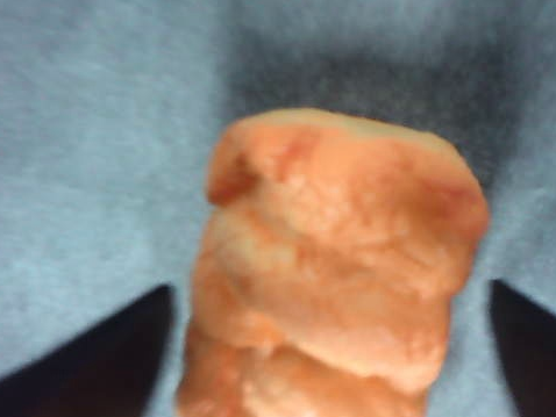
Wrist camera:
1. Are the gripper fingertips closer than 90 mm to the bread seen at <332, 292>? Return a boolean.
True
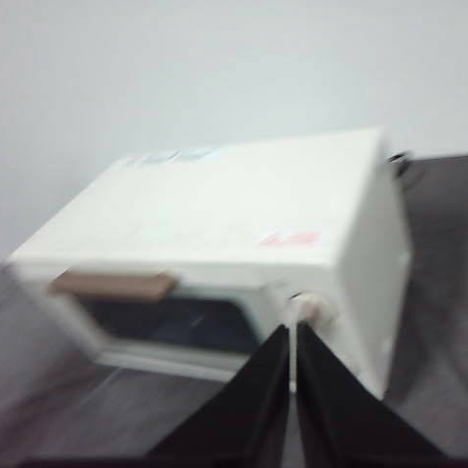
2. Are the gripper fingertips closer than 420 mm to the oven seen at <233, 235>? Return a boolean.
True
